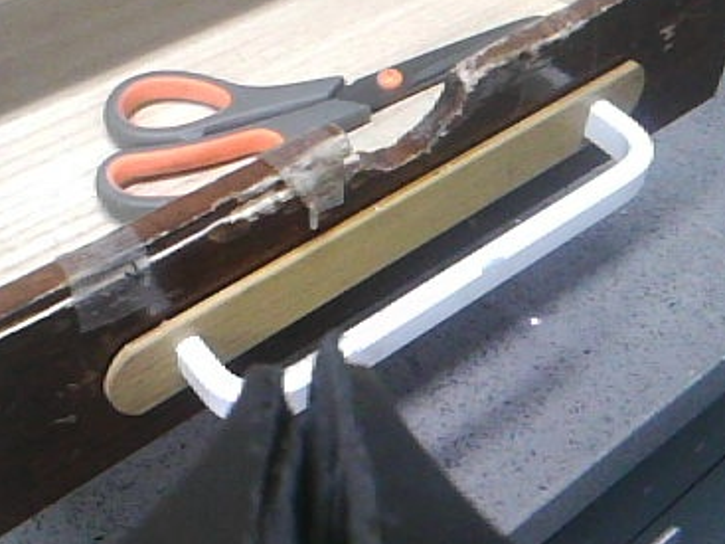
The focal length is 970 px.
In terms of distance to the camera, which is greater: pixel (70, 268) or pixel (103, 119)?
pixel (103, 119)
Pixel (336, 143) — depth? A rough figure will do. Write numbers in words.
twenty-five centimetres
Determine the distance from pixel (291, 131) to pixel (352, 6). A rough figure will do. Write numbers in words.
ten centimetres
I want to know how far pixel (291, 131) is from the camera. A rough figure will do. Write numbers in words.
thirty-four centimetres
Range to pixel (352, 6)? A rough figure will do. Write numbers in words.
forty-one centimetres
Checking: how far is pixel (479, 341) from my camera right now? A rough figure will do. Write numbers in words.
forty-four centimetres
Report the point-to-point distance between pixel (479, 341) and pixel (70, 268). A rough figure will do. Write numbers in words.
twenty-five centimetres
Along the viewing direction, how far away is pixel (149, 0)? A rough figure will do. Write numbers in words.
forty-one centimetres
